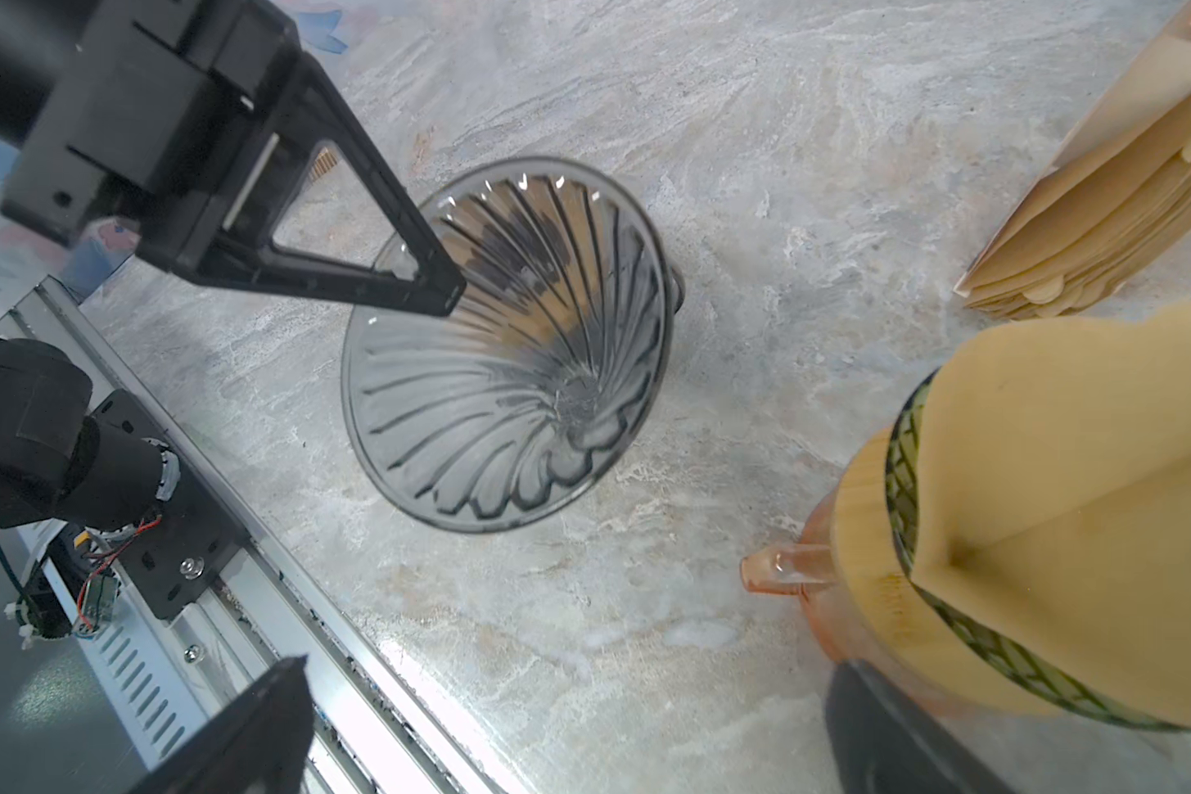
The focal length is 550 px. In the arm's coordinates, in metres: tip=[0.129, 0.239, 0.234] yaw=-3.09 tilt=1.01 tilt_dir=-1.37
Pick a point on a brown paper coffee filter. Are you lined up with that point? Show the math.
Brown paper coffee filter: pixel (1103, 522)
Where the gripper would land if lowered straight down: (666, 702)
Gap right in the image ≈ 0.145 m
Gap up in the image ≈ 0.042 m
Image right, in the arm's axes = (cos(yaw), sin(yaw)) = (cos(-3.09), sin(-3.09)) = (-0.999, -0.052)
Image up, in the arm's axes = (-sin(yaw), cos(yaw)) = (0.052, -0.999)
Move = gap right * image right + gap up * image up = 0.145 * (-0.999, -0.052) + 0.042 * (0.052, -0.999) = (-0.143, -0.049) m
New position = tip + move = (0.129, 0.239) + (-0.143, -0.049) = (-0.014, 0.190) m
Distance to move = sqrt((-0.143)^2 + (-0.049)^2) = 0.151 m
Lined up (within 0.02 m)? 0.151 >= 0.02, so no
